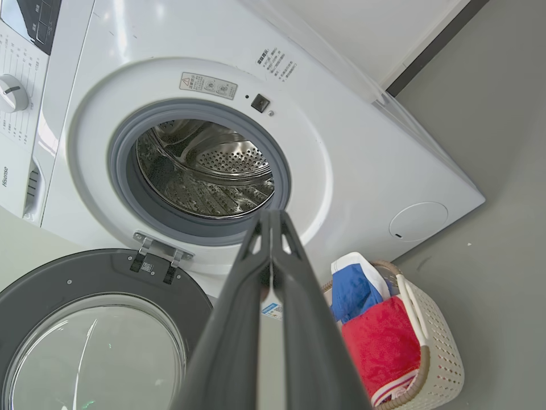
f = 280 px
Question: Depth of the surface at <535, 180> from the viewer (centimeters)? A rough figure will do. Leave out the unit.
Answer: 50

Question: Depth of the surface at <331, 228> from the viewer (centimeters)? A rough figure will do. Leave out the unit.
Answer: 58

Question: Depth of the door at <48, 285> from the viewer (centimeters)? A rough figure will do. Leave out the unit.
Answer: 50

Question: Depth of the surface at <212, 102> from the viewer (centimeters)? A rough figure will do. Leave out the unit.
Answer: 43

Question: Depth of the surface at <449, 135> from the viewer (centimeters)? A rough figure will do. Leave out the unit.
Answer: 72

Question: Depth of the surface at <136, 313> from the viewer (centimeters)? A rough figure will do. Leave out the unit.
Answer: 55

